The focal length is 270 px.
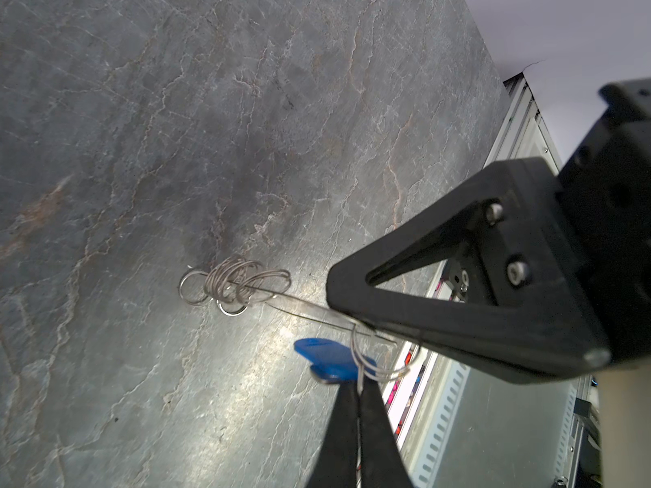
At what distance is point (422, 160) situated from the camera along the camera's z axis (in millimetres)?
329

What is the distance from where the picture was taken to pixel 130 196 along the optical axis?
0.19 metres

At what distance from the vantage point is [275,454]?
23.2 cm

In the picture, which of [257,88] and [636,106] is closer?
[636,106]

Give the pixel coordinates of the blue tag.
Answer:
(324, 359)

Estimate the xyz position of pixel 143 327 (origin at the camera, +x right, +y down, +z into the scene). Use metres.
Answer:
(-0.118, 0.051, 0.194)

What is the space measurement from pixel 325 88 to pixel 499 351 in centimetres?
25.9

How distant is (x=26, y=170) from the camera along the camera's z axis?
6.76 inches

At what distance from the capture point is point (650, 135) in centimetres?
5.8

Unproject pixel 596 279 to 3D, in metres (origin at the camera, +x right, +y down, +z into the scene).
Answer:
(0.073, 0.009, 0.066)

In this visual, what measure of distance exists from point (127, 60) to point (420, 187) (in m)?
0.28

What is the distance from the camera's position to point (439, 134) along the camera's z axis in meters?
0.35

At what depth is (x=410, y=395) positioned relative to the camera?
31.2 centimetres

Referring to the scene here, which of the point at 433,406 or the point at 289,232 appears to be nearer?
the point at 289,232

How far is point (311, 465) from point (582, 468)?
69.8cm

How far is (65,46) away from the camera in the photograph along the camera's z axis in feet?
0.59

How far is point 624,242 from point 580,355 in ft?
0.09

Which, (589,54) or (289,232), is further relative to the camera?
(589,54)
